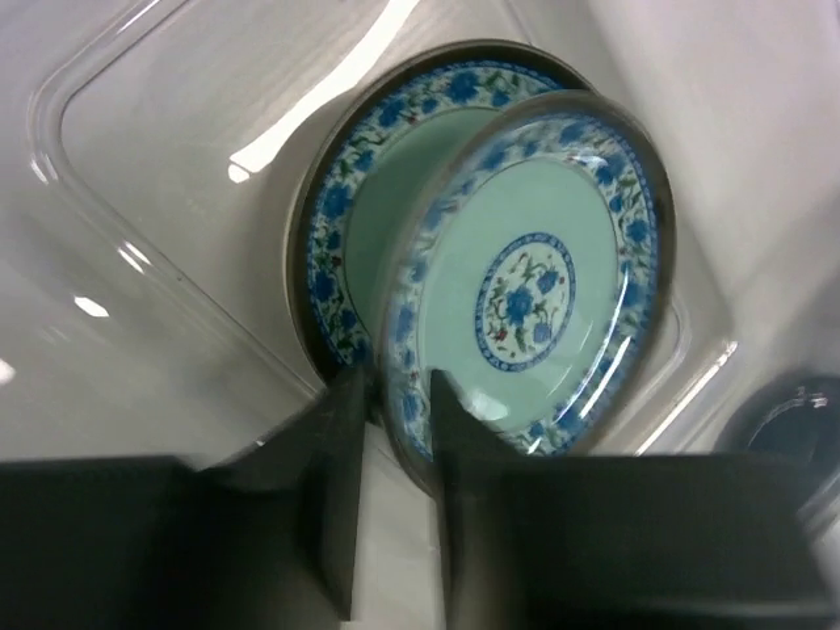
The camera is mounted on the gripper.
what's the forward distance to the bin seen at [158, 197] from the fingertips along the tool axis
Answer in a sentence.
The axial distance from the jaws to the bin seen at [158, 197] is 6.9 cm.

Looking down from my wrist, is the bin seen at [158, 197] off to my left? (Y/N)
Y

